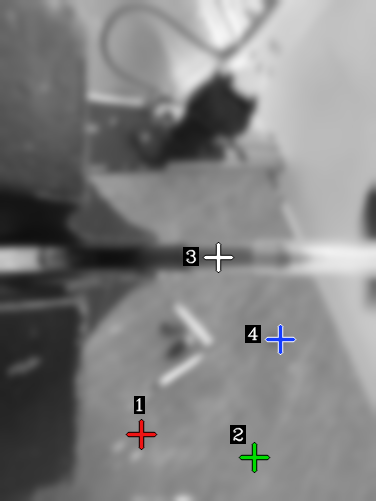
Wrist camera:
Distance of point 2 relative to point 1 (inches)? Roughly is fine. 7 inches.
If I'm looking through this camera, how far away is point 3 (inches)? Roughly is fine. 4 inches.
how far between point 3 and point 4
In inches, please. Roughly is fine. 20 inches.
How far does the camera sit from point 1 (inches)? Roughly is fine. 15 inches.
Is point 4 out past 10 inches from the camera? Yes.
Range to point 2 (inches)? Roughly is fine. 18 inches.
